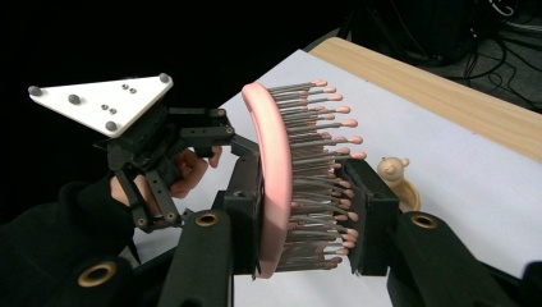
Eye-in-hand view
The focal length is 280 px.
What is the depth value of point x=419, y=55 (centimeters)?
141.5 cm

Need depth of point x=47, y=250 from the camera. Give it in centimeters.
28.0 cm

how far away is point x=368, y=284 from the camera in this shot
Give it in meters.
0.324 m

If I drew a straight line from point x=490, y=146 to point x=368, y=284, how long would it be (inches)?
10.0 in

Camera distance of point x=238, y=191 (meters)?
0.075 m

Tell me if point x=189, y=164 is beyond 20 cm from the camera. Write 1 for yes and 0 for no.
1

